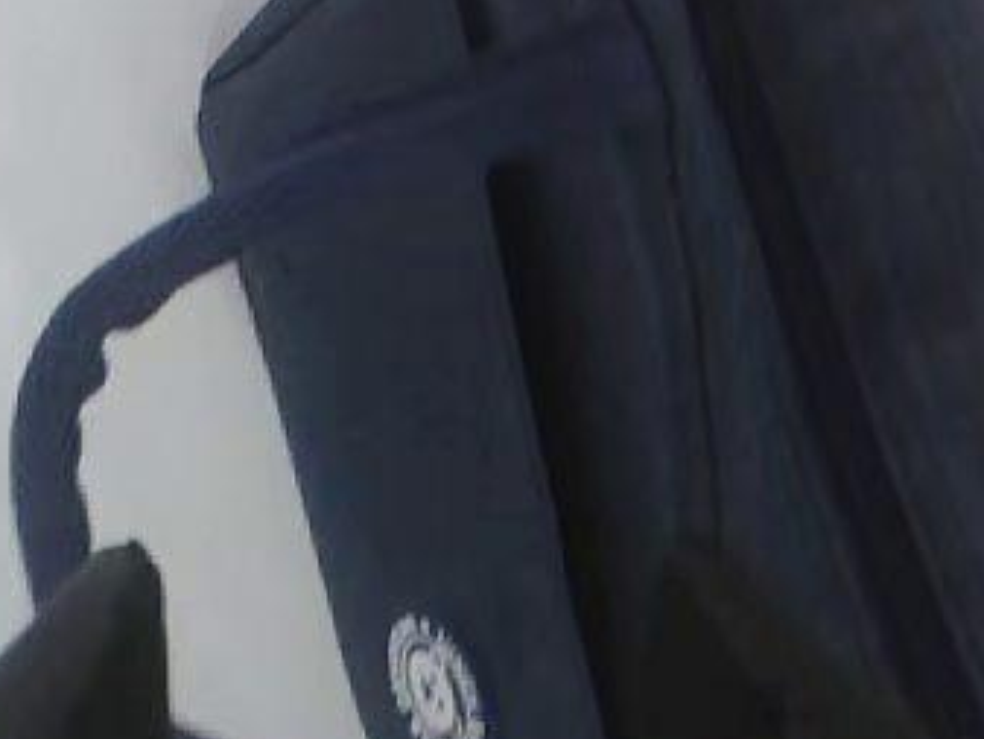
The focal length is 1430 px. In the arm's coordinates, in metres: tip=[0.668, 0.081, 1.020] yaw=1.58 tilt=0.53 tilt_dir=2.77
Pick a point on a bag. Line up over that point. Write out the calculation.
Bag: pixel (652, 205)
Spot straight below the gripper: (177, 521)
Offset right in the image ≈ 0.055 m
Offset up in the image ≈ 0.056 m
Image right, in the arm's axes = (cos(yaw), sin(yaw)) = (cos(1.58), sin(1.58)) = (-0.009, 1.000)
Image up, in the arm's axes = (-sin(yaw), cos(yaw)) = (-1.000, -0.009)
Move = offset right × image right + offset up × image up = 0.055 × (-0.009, 1.000) + 0.056 × (-1.000, -0.009) = (-0.056, 0.054) m
Target = tip + move = (0.668, 0.081) + (-0.056, 0.054) = (0.612, 0.135) m
Distance to move = √((-0.056)² + 0.054²) = 0.078 m
Lined up already (within 0.02 m)? 0.078 ≥ 0.02, so no
